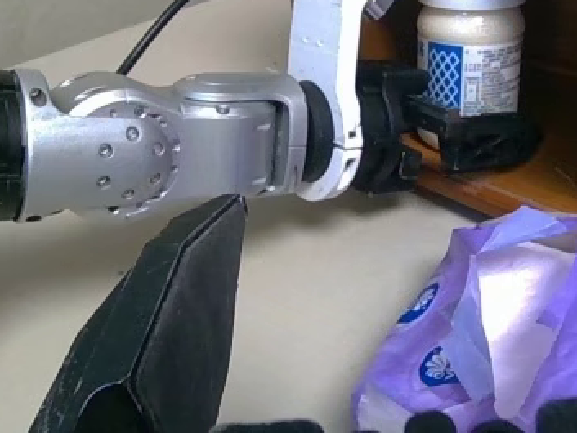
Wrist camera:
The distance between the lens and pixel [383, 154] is 28.4 cm.
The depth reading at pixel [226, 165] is 25.2 cm.
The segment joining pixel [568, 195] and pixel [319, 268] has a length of 11.9 cm.
